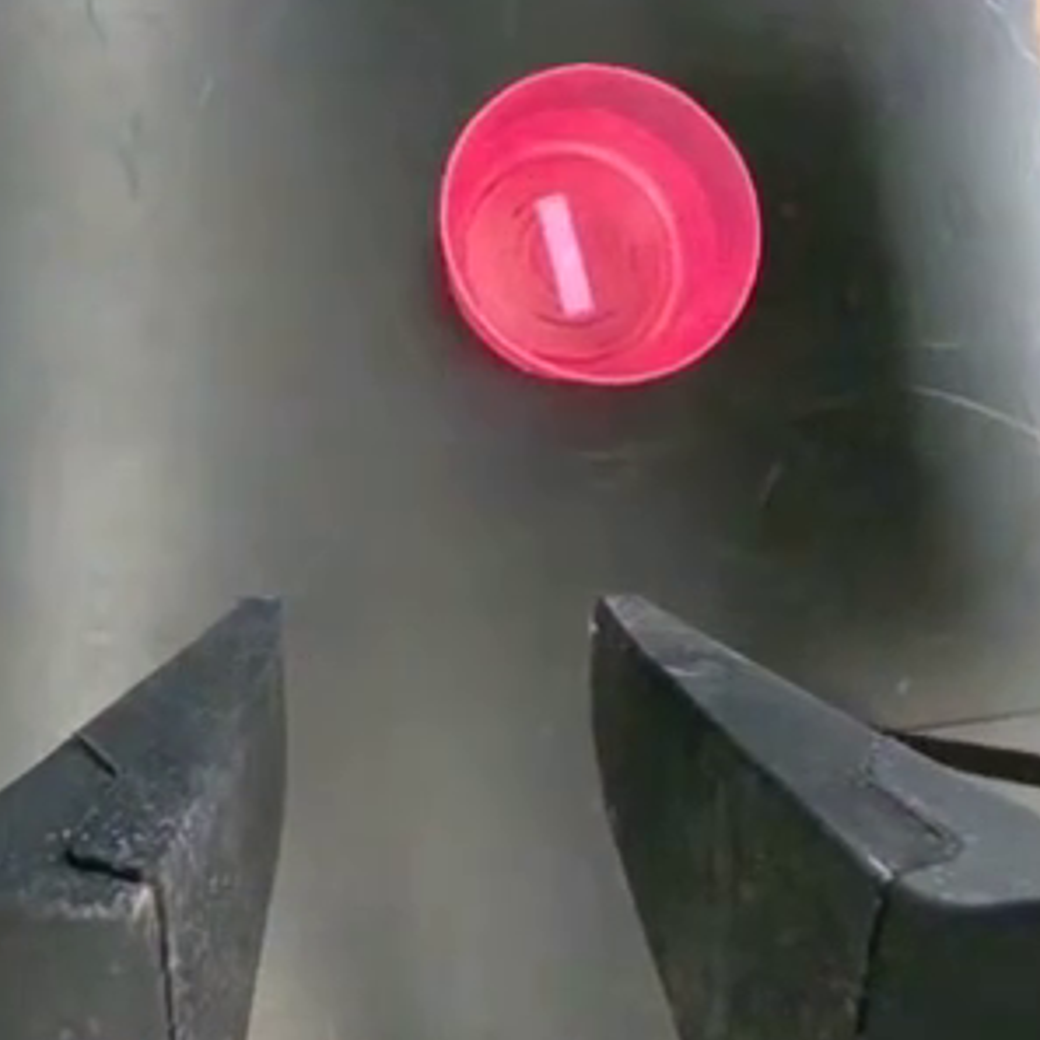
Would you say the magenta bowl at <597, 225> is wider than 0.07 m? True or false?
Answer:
True.
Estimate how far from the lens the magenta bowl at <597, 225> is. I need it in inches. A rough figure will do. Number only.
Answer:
18
